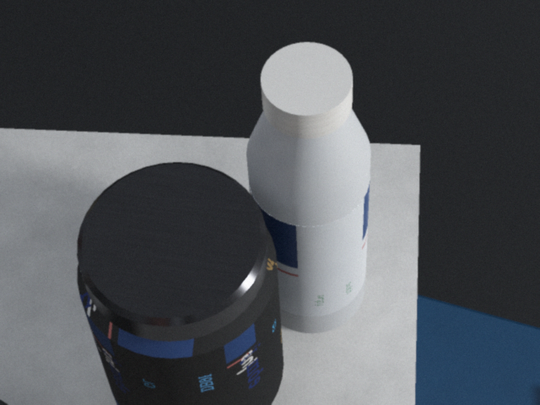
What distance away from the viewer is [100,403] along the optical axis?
0.533m

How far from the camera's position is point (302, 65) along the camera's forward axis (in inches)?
17.36

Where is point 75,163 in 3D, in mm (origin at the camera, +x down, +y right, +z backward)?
(-17, -86, -595)

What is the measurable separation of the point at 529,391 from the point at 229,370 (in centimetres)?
13.2

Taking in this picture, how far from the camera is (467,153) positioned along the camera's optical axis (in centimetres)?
99.7

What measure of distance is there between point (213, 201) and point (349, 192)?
0.047m

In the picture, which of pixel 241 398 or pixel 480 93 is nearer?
pixel 241 398

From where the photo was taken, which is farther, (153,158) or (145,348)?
(153,158)

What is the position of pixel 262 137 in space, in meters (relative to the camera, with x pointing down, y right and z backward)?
(-0.022, -0.002, -0.457)

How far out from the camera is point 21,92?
1135mm

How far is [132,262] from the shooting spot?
44.6cm

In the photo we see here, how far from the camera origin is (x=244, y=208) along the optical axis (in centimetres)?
45.6

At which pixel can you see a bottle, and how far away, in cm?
(312, 185), 45.7 cm

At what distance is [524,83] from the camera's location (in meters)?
0.908

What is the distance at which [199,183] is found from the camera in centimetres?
46.2

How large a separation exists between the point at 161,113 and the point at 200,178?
63.3 cm

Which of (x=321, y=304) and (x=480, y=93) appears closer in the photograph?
(x=321, y=304)

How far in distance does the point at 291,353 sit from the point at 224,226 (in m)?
0.106
